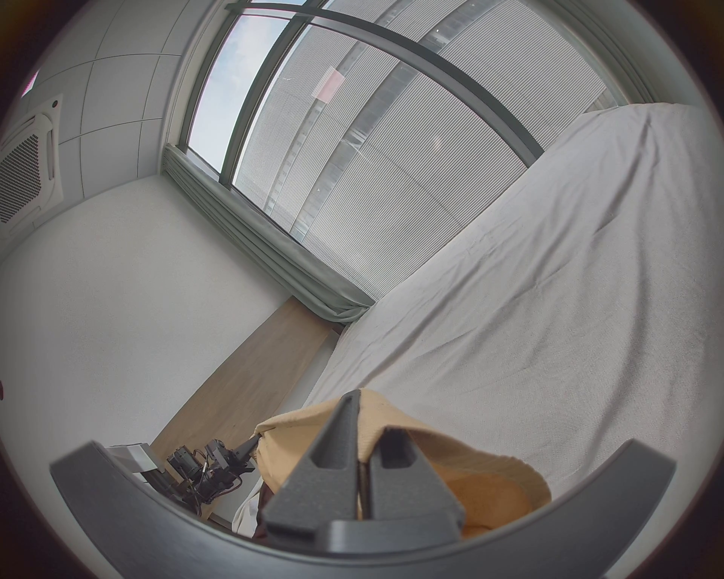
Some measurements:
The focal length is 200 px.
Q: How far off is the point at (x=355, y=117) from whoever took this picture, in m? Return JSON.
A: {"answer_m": 0.89}
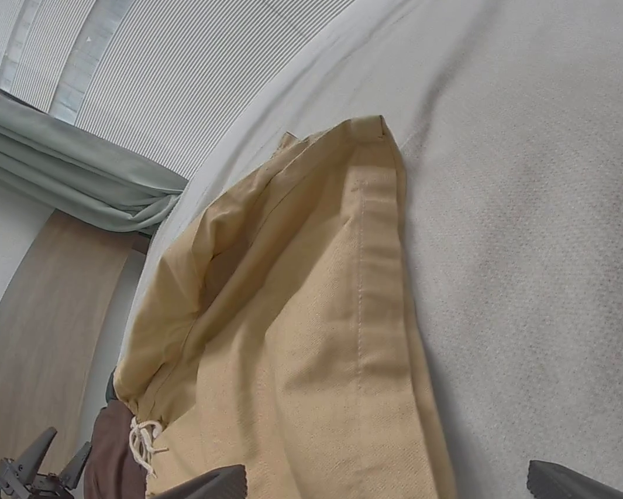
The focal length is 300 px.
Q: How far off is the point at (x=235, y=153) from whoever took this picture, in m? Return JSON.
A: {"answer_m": 0.63}
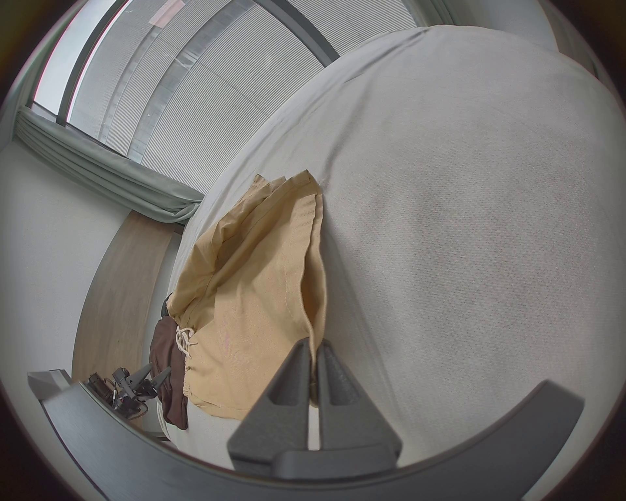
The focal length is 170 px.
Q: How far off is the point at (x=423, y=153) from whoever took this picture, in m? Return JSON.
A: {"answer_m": 0.12}
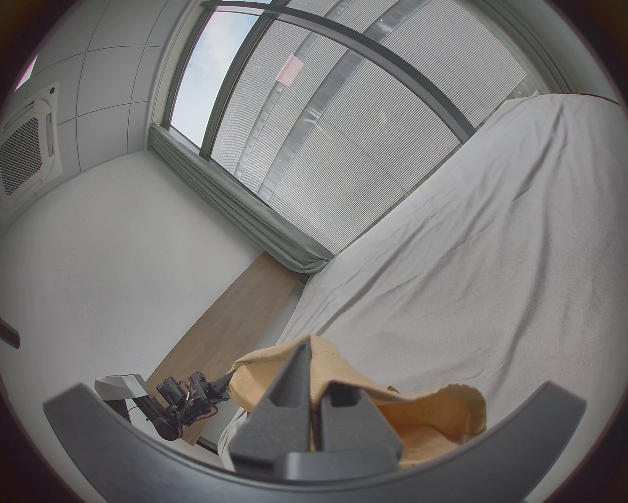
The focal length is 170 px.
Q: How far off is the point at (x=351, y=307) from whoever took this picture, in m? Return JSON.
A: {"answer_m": 0.62}
